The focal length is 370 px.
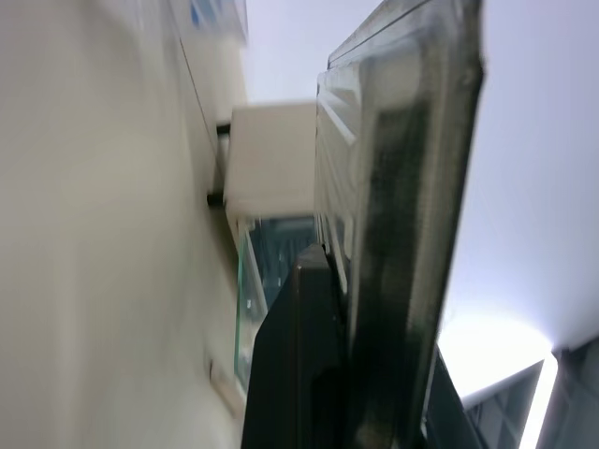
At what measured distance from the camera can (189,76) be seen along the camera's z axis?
25.7 cm

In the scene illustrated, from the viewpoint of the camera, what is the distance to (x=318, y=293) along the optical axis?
0.07 meters
